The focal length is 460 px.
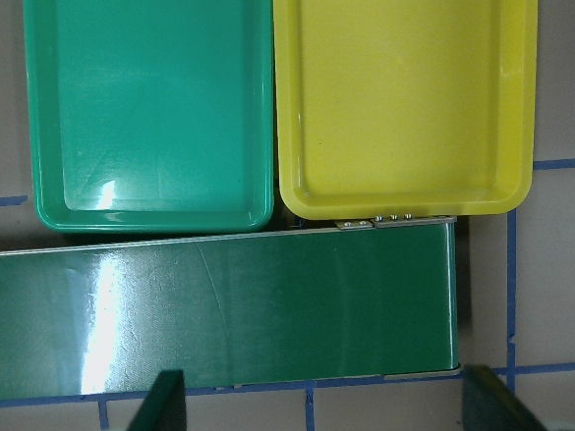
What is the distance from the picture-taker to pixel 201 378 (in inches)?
18.23

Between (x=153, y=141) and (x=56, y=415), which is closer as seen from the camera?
(x=153, y=141)

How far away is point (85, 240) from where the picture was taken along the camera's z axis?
51.3cm

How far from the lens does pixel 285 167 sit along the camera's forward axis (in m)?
0.475

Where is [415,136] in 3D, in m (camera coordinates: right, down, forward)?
(0.140, -0.086, 0.500)

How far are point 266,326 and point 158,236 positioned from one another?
156 millimetres

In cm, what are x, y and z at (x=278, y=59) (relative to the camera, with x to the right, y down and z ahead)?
(-0.9, -15.8, 46.0)

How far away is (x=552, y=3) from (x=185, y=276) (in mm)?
476

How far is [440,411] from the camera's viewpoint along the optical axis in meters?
0.545

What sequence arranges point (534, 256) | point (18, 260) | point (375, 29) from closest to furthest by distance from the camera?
point (18, 260), point (375, 29), point (534, 256)

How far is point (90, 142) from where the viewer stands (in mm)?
498

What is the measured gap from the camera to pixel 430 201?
1.600 ft

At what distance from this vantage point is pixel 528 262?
20.47 inches

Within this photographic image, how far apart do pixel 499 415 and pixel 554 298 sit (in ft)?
1.581

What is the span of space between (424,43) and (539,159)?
18.0cm

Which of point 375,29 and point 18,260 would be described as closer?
point 18,260

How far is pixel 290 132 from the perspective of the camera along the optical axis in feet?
1.540

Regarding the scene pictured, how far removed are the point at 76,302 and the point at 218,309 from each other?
0.465 ft

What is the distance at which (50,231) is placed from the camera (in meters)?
0.515

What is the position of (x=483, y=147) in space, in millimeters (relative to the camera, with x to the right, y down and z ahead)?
(214, -74, 500)

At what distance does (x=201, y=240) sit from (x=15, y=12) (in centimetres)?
31.8

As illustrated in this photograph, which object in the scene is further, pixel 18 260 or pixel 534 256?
pixel 534 256

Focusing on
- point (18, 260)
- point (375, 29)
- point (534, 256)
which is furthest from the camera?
point (534, 256)
